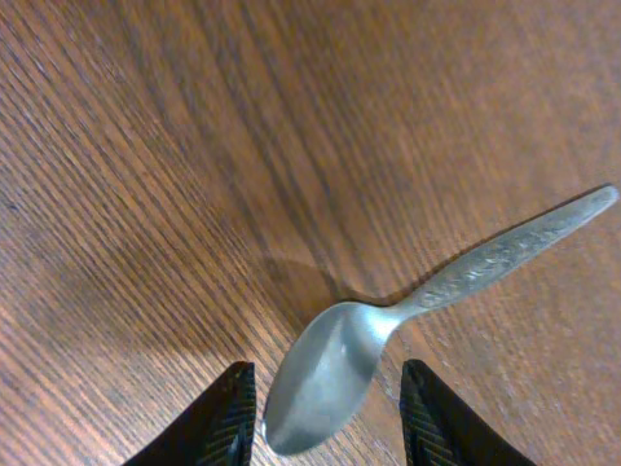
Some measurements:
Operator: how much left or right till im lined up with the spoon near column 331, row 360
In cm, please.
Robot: Right by 0.1 cm
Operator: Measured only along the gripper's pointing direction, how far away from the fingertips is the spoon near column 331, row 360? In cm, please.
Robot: 1.5 cm
